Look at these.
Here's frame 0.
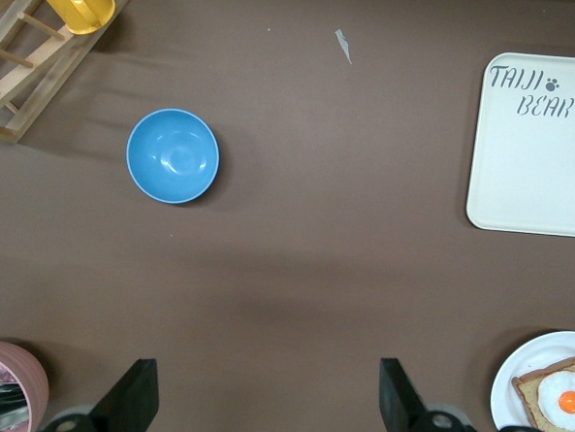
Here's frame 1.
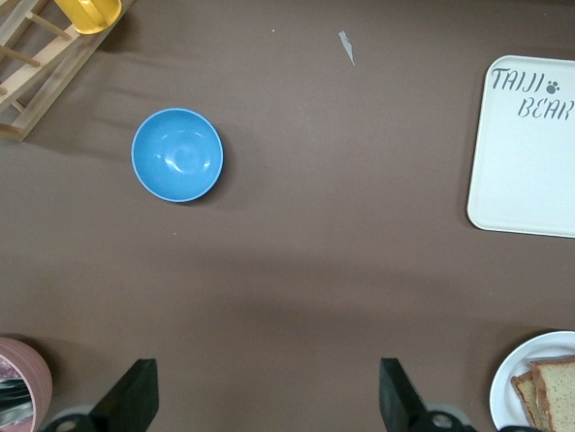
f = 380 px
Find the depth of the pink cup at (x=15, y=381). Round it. Approx. 24 in.
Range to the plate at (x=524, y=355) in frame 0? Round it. Approx. 23 in.
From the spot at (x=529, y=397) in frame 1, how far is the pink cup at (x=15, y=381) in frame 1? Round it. Approx. 33 in.
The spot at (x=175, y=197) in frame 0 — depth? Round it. Approx. 22 in.
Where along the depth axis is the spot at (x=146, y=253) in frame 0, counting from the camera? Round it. Approx. 24 in.
